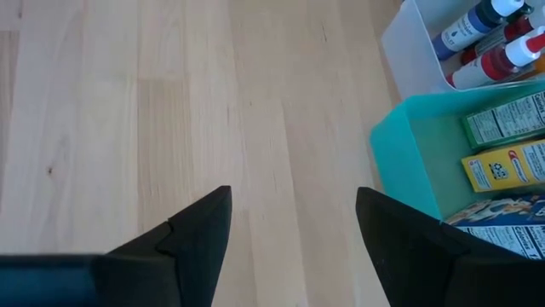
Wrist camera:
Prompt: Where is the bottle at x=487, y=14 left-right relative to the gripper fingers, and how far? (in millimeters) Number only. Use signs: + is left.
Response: -232

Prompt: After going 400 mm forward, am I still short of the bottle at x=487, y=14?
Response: no

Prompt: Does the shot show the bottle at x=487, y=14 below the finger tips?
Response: no

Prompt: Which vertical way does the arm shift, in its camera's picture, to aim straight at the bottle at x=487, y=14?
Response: up

